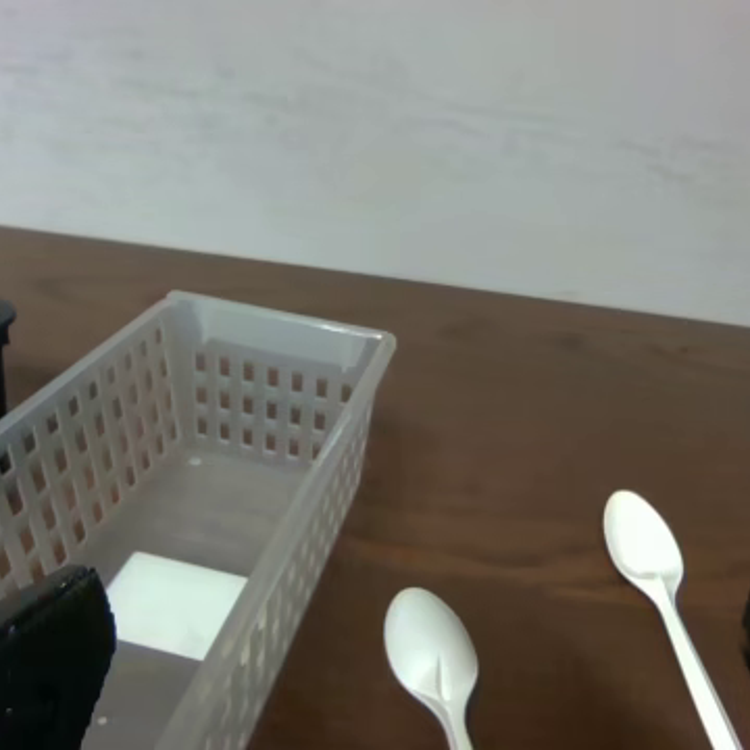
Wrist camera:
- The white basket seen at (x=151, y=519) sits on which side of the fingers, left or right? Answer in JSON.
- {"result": "left"}
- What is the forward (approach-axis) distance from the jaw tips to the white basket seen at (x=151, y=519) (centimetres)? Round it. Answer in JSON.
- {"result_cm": 20}
